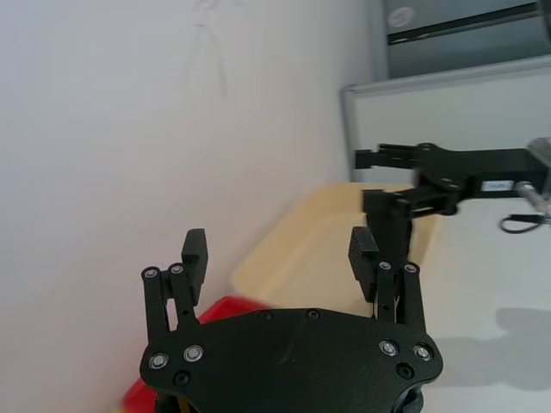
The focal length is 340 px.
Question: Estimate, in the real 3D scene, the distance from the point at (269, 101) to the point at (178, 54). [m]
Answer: 0.215m or so.

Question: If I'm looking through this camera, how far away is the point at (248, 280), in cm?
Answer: Somewhere near 50.4cm.

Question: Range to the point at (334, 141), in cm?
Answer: That's 88.0cm.

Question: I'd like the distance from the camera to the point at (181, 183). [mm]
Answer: About 488mm from the camera.

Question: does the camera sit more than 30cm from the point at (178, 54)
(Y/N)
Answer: Y

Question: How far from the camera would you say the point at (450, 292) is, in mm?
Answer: About 476mm.

